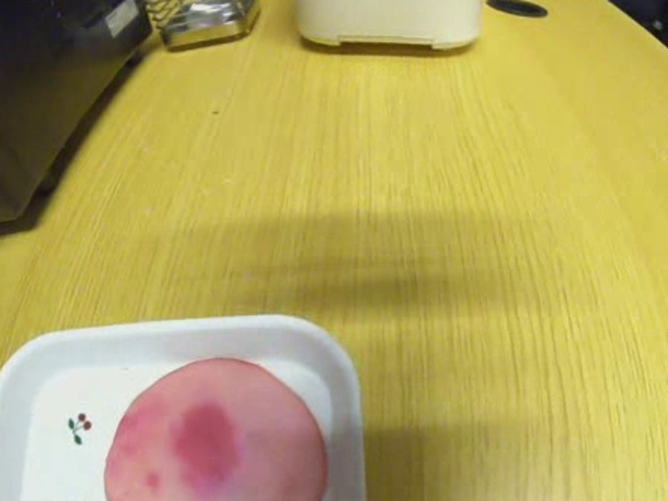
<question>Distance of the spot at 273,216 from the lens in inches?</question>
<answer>About 8.9 inches.</answer>
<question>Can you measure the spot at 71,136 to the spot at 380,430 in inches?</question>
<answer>Looks like 11.9 inches.</answer>
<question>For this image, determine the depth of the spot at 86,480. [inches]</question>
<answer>It's roughly 6.0 inches from the lens.</answer>
